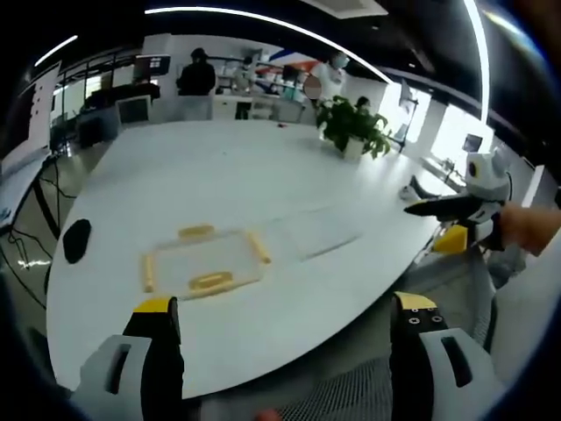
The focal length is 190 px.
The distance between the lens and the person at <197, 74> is 1734 mm.
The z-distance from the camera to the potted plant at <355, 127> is 727 mm.
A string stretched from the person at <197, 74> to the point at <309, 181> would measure 2377 mm.
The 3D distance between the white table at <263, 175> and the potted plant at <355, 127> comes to 506 mm.
